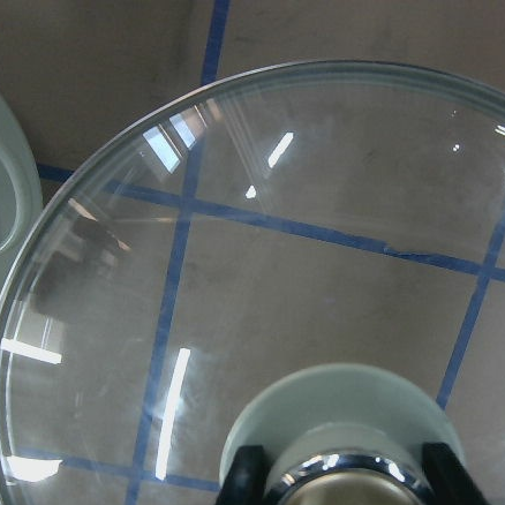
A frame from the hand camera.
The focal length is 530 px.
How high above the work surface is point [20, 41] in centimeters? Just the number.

0

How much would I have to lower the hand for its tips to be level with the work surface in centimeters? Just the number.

26

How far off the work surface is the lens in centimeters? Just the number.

40

